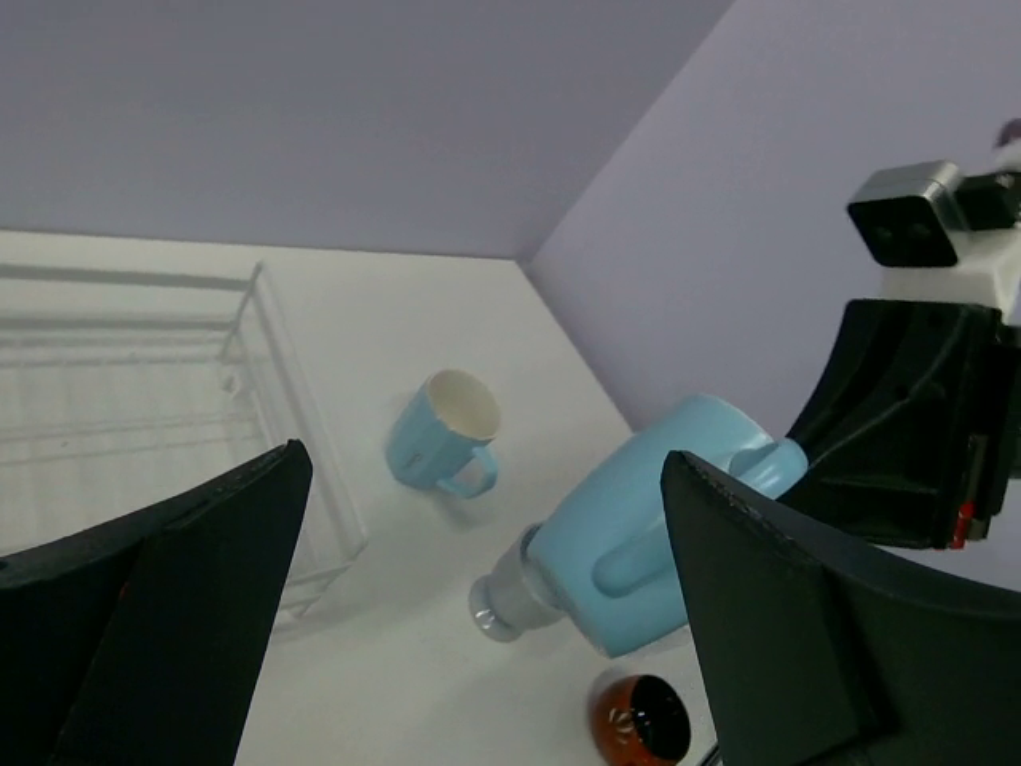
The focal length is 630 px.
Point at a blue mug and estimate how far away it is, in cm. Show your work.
Position in the image: (449, 423)
Opposite edges: (436, 487), (461, 370)
Size in pixels = √((461 - 436)² + (487 - 370)²) = 120 px
Physical size ≈ 11.5 cm
Depth = focal length × physical size / size in pixels = 630 × 11.5 / 120 = 60.4 cm
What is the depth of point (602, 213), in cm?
96.4
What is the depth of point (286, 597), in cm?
47.0
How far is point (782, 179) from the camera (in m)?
0.78
